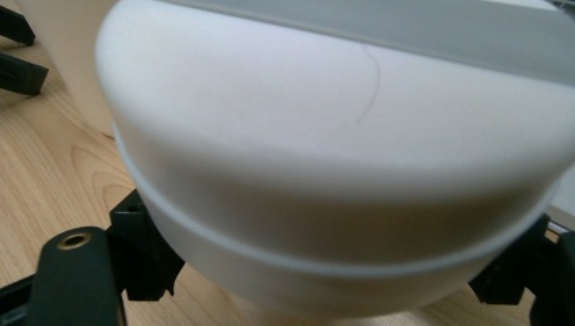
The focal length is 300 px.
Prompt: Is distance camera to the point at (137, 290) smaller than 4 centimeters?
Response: No.

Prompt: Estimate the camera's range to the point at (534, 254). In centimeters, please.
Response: 7.3

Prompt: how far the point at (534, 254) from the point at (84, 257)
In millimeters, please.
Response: 104

